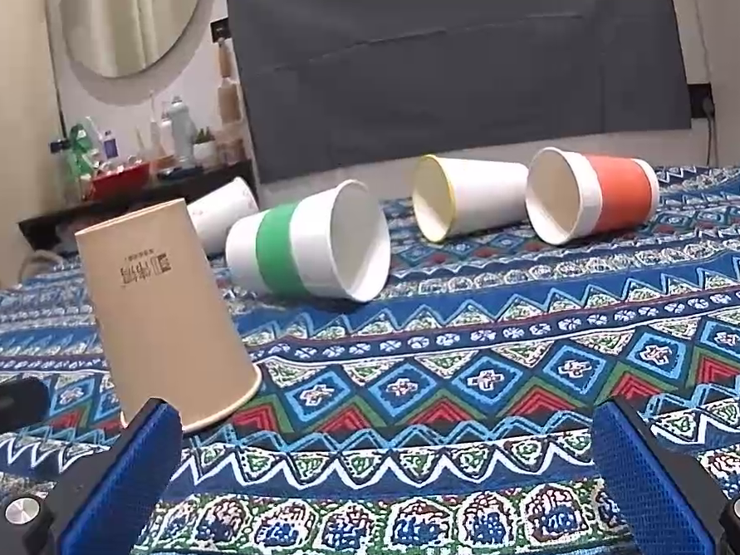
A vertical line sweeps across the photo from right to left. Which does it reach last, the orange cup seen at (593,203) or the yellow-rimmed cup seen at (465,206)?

the yellow-rimmed cup

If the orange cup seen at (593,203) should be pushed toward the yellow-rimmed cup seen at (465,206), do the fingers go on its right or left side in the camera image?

right

